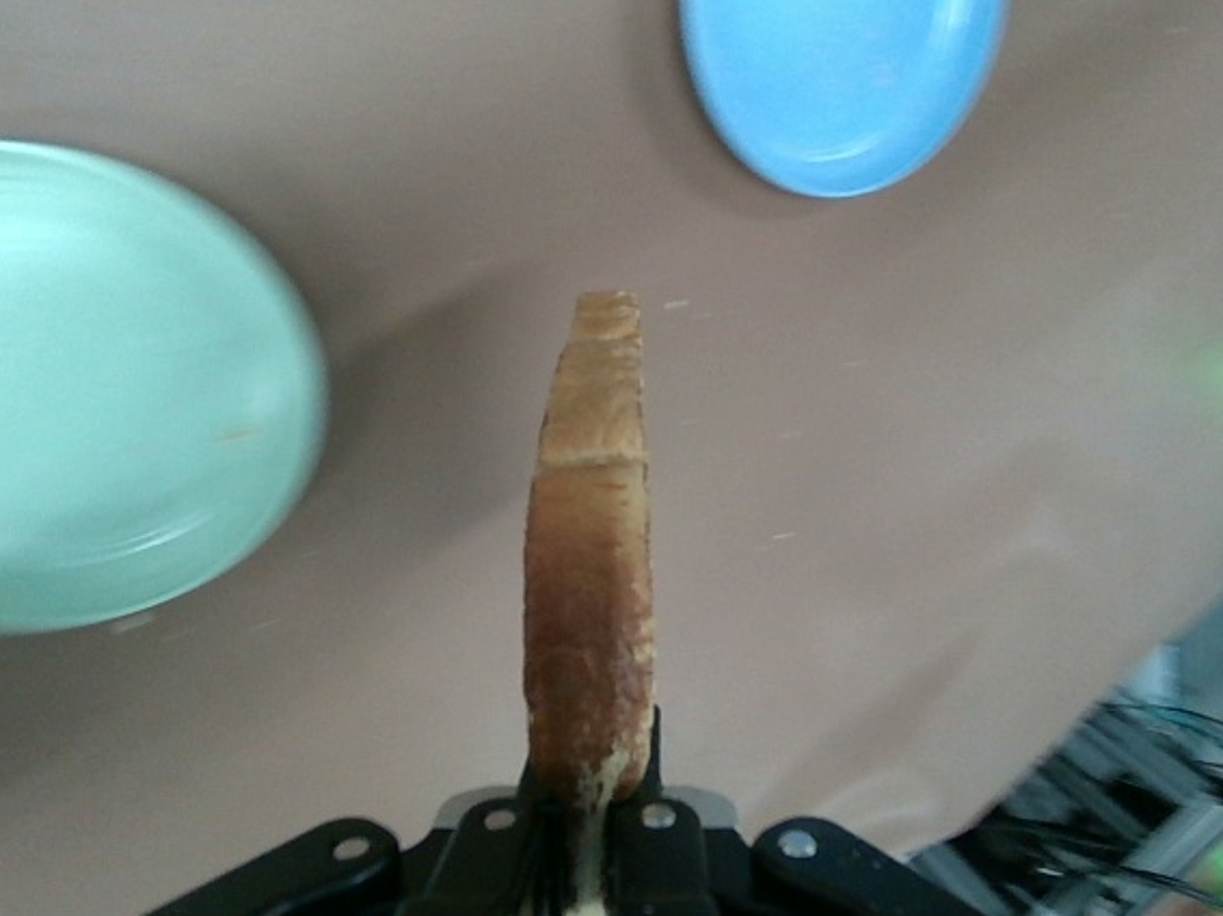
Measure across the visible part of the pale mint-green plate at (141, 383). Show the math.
Physical size ~ 19.6 cm
Edges: (139, 169), (139, 610)
Size in the image = 610 - 169 = 441 px
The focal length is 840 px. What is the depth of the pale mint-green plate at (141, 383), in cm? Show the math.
Distance from the camera = focal length * physical size / size in the image = 840 * 19.6 / 441 = 37.3 cm
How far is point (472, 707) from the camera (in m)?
0.507
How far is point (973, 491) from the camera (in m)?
0.633
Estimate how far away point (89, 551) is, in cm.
37.4
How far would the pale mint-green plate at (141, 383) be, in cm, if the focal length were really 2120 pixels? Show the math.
Distance from the camera = focal length * physical size / size in the image = 2120 * 19.6 / 441 = 94.2 cm
